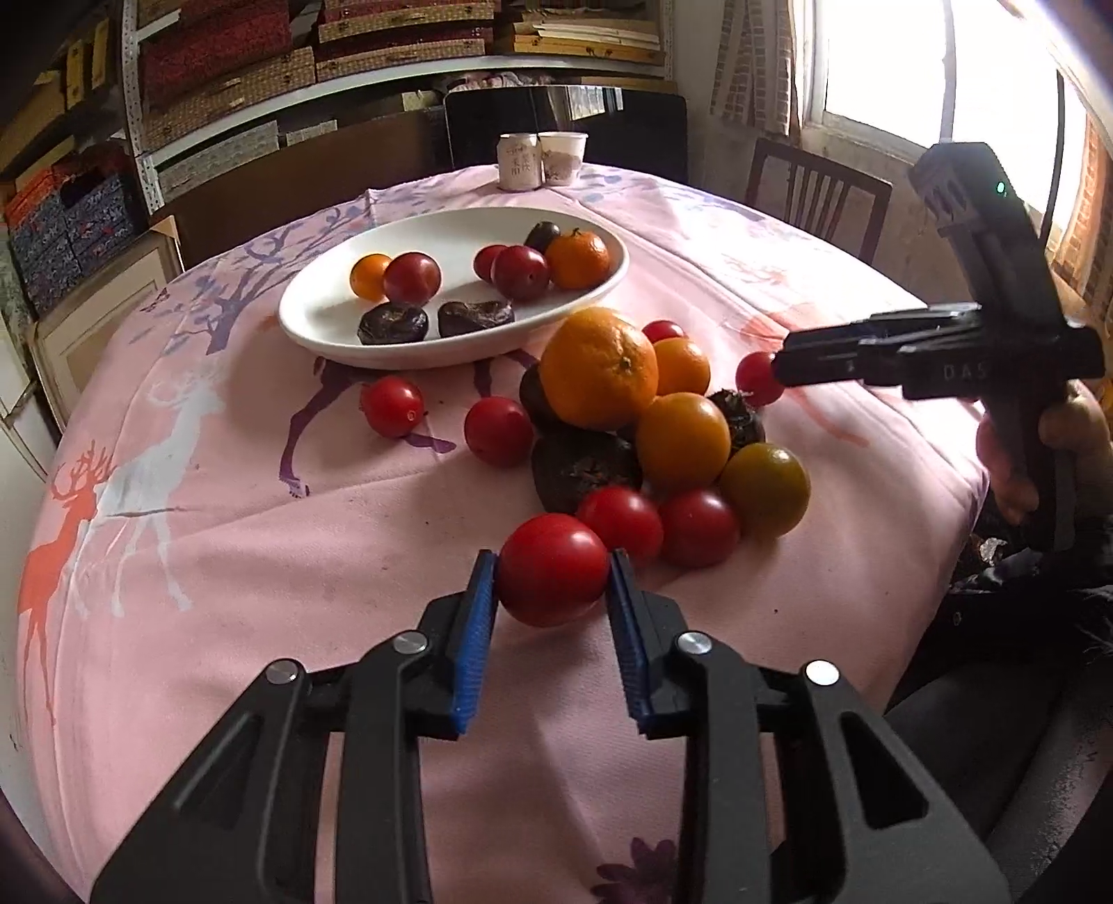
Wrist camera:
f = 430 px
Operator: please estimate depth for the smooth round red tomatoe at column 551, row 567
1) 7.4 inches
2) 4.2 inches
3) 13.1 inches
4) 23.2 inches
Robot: 2
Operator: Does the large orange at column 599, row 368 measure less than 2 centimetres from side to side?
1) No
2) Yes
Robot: 1
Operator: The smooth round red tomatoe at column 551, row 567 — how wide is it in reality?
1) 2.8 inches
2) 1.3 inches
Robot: 2
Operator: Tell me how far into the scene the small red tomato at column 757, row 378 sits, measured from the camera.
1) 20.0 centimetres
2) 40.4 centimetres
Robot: 1
